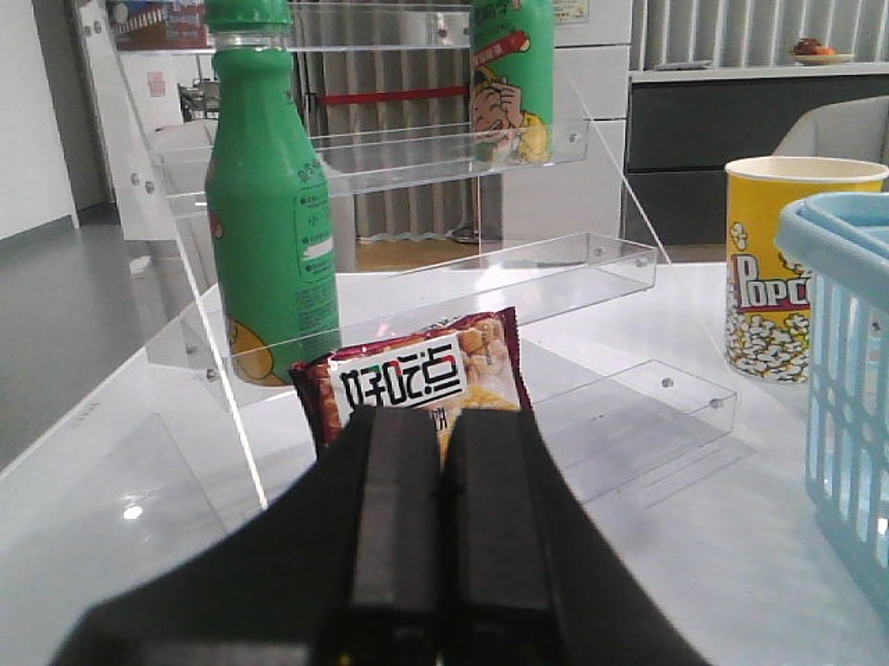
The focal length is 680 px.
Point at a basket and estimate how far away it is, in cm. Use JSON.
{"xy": [831, 232], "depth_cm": 32.6}
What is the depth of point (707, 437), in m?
0.51
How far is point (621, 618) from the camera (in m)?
0.07
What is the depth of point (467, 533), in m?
0.08
